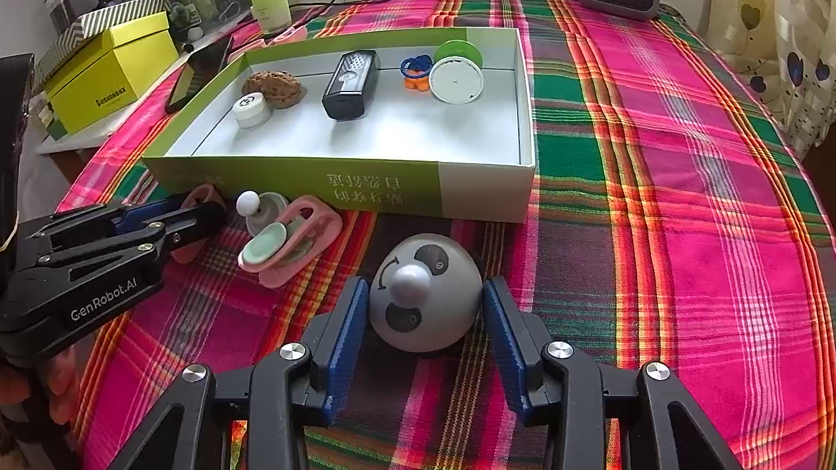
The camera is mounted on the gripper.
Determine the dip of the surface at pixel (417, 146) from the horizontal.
2 degrees
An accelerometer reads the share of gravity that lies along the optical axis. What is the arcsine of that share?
55 degrees
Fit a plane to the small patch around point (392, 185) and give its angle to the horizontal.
88 degrees
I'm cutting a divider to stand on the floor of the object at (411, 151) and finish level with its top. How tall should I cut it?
3.6 centimetres
